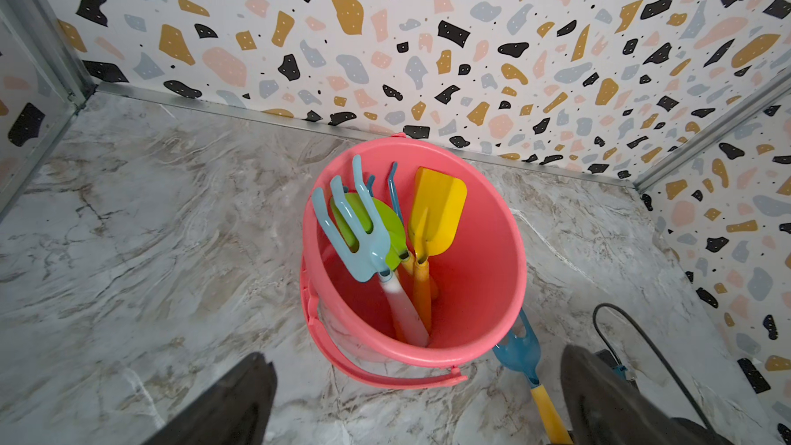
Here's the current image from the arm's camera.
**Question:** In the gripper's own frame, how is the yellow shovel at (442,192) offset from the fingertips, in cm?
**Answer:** Go 2.5 centimeters to the right, 4.9 centimeters down and 21.8 centimeters forward.

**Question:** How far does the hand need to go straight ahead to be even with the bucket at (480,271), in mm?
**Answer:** 204 millimeters.

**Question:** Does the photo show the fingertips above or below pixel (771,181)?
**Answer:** The fingertips appear below pixel (771,181) in the photo.

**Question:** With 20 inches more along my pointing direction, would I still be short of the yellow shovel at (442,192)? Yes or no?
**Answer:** no

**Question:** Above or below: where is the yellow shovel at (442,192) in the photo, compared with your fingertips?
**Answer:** In the photo, the yellow shovel at (442,192) is above the fingertips.

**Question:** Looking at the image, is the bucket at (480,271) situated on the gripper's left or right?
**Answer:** My answer: right.

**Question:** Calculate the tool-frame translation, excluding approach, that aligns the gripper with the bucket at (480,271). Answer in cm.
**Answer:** The sideways and vertical offset from the gripper's axis to the bucket at (480,271) is 7.1 centimeters to the right and 13.5 centimeters down.

